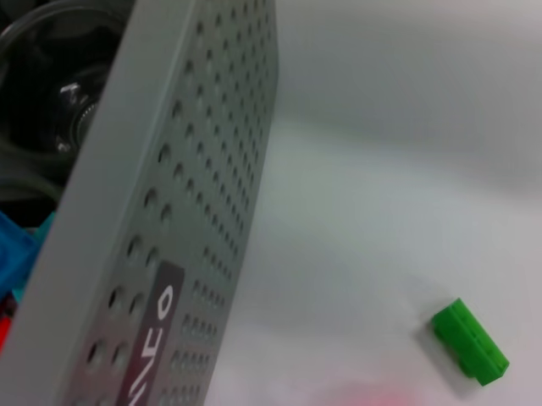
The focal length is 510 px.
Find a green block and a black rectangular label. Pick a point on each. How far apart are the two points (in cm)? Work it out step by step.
Green block: pixel (480, 359), depth: about 19.7 cm
Black rectangular label: pixel (153, 333), depth: about 12.4 cm
Gap across the image: about 11.2 cm
Depth gap = 19.7 - 12.4 = 7.3 cm
Total distance = sqrt(gap across the image^2 + depth gap^2) = sqrt(11.2^2 + 7.3^2) = 13.4 cm
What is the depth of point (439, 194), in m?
0.235
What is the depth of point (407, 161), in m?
0.241
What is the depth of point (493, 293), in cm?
22.0
